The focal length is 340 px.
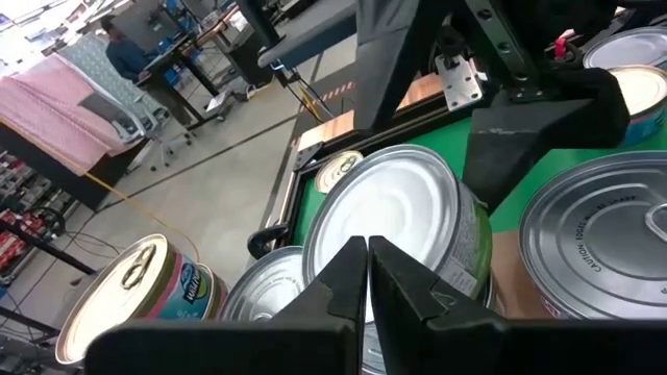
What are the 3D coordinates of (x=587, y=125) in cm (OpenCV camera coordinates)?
(11.8, -3.1, 15.7)

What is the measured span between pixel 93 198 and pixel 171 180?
1278 mm

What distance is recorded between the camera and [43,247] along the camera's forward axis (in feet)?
8.443

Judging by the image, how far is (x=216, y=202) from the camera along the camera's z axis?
2738 millimetres

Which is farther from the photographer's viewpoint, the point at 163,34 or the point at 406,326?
the point at 163,34

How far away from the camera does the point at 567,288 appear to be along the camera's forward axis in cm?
12.6

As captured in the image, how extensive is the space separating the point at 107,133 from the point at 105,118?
0.585 feet

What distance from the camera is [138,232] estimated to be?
3.133 m

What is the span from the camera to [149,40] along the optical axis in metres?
3.534

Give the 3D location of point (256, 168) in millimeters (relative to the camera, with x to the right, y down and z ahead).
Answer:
(-650, -183, 2759)

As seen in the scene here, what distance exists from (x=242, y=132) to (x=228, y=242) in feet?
5.138

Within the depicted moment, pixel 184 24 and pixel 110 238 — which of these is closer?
pixel 110 238

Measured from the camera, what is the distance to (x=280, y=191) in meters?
2.317

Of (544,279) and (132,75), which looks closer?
(544,279)

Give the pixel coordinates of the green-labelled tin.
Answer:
[401, 245]

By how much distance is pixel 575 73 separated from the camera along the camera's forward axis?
0.168 meters

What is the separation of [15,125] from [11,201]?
1631 mm

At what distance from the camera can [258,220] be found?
2220mm
